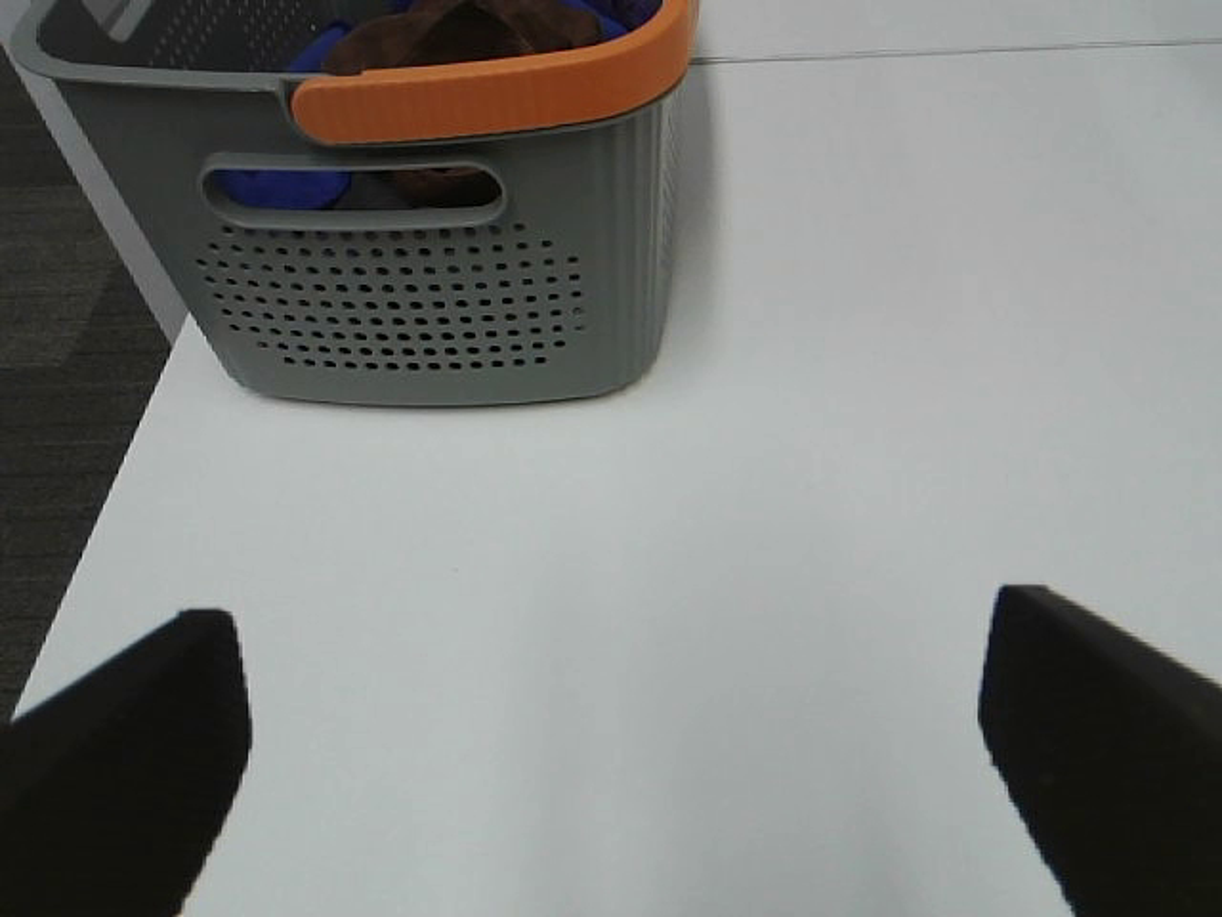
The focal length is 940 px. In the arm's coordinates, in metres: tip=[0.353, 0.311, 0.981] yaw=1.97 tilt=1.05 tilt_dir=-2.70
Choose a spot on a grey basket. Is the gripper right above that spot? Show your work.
Grey basket: pixel (438, 285)
Going straight down, the gripper lands: below the picture
Offset right in the picture ≈ -0.082 m
Offset up in the picture ≈ 0.254 m
Picture right, in the arm's axes = (cos(yaw), sin(yaw)) = (cos(1.97), sin(1.97)) = (-0.389, 0.921)
Picture up, in the arm's axes = (-sin(yaw), cos(yaw)) = (-0.921, -0.389)
Move = offset right × picture right + offset up × picture up = -0.082 × (-0.389, 0.921) + 0.254 × (-0.921, -0.389) = (-0.202, -0.174) m
Goal = tip + move = (0.353, 0.311) + (-0.202, -0.174) = (0.151, 0.137) m
Length of the move = √((-0.202)² + (-0.174)²) = 0.267 m
Lined up (within 0.02 m)? 0.267 ≥ 0.02, so no
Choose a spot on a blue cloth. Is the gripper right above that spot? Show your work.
Blue cloth: pixel (277, 186)
Going straight down, the gripper lands: below the picture
Offset right in the picture ≈ -0.174 m
Offset up in the picture ≈ 0.341 m
Picture right, in the arm's axes = (cos(yaw), sin(yaw)) = (cos(1.97), sin(1.97)) = (-0.389, 0.921)
Picture up, in the arm's axes = (-sin(yaw), cos(yaw)) = (-0.921, -0.389)
Move = offset right × picture right + offset up × picture up = -0.174 × (-0.389, 0.921) + 0.341 × (-0.921, -0.389) = (-0.246, -0.293) m
Goal = tip + move = (0.353, 0.311) + (-0.246, -0.293) = (0.107, 0.018) m
Length of the move = √((-0.246)² + (-0.293)²) = 0.383 m
Lined up (within 0.02 m)? 0.383 ≥ 0.02, so no
